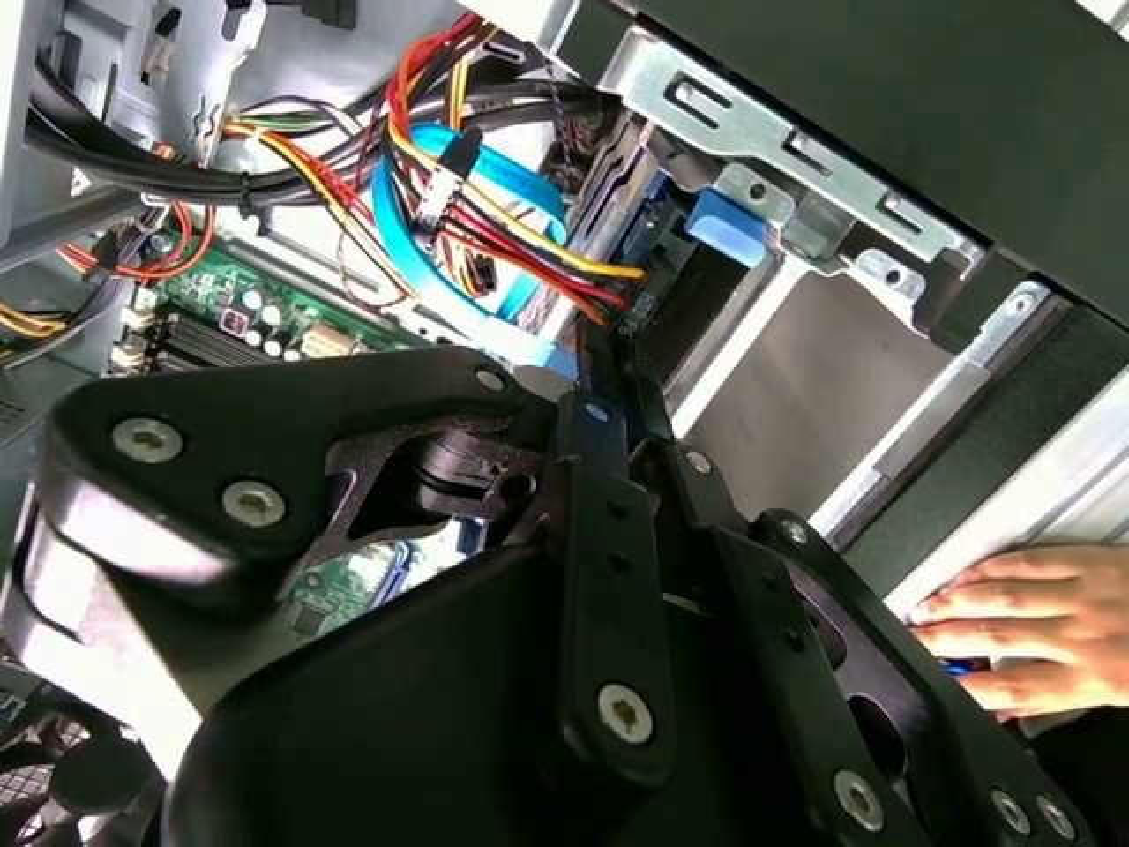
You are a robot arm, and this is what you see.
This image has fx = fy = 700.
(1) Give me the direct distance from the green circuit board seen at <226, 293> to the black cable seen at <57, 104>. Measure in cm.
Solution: The distance is about 13.1 centimetres.
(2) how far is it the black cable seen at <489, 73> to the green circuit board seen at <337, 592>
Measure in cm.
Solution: Looks like 29.3 centimetres.
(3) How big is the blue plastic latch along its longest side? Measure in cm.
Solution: It's 1.7 centimetres long.
